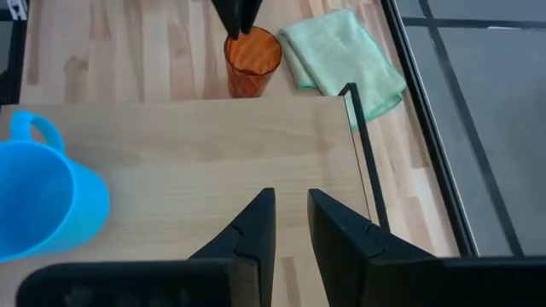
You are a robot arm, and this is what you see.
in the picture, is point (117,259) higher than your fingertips no
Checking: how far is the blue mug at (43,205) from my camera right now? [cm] 26.8
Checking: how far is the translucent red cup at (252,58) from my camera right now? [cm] 47.3
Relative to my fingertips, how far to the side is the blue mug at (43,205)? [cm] left by 23.6
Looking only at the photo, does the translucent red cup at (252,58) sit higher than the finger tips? yes
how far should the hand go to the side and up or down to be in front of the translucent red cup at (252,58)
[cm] left by 4.6, then up by 4.3
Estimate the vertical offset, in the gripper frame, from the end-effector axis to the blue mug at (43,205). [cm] down by 8.5
